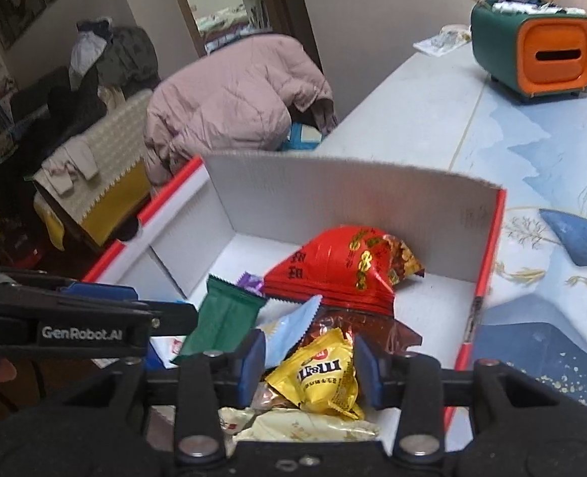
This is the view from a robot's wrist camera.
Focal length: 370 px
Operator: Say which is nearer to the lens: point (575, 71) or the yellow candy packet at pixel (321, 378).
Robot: The yellow candy packet at pixel (321, 378).
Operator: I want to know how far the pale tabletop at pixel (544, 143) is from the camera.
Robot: 15.5 inches.
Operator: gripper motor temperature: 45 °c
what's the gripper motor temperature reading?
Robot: 45 °c
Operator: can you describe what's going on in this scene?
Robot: a black gripper is reaching over a white box with red edges that holds an assortment of wrapped snacks. the box is next to a pale table with a blue and gold pattern, and a green and orange object sits at the far end. in the background there's a pink puffy jacket and some other clothes draped over chairs.
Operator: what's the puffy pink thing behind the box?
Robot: it looks like a pink padded jacket.
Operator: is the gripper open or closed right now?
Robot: it's open
